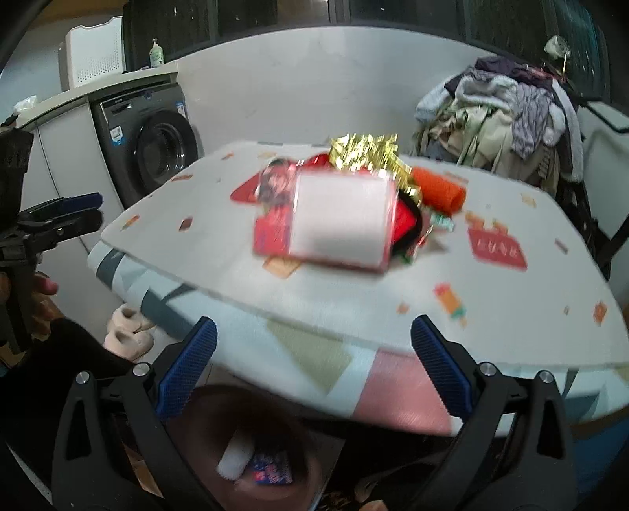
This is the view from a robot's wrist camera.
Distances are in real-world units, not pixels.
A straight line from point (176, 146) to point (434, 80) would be 139.5cm long.
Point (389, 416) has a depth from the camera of 15.1cm.
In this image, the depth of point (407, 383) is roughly 16.4cm.
